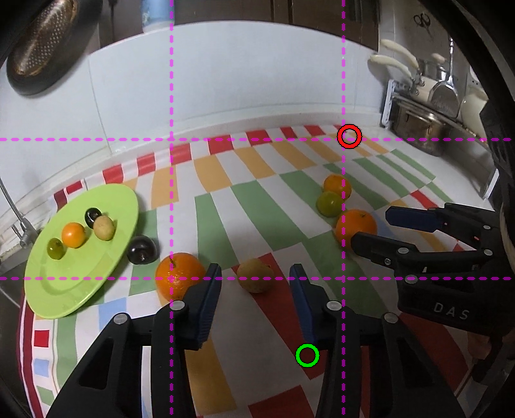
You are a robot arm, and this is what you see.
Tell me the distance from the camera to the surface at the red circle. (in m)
~0.383 m
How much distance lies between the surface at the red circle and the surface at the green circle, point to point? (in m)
~0.429 m
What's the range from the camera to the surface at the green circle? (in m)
~0.108 m
